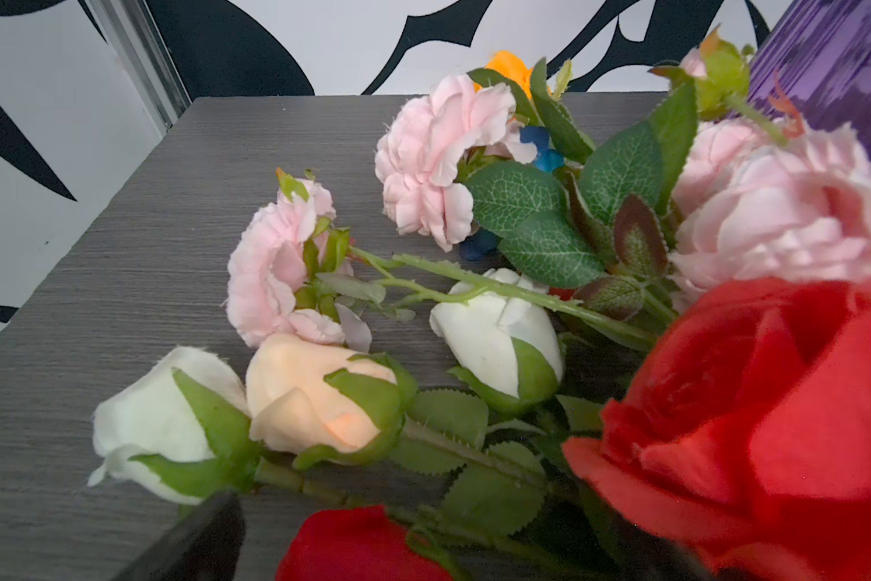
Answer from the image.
Could you estimate how far the cream bud located at column 310, row 399 is from the camera? Reply in plain English.
Answer: The camera sees the cream bud located at column 310, row 399 at a depth of 4.5 inches.
Gripper needs to face the cream bud located at column 310, row 399. What's the shift across and up/down? Reply in plain English.
Answer: In the wrist camera view, aligning the jaws with the cream bud located at column 310, row 399 takes a move of 1.3 inches to the left and 0.4 inches up.
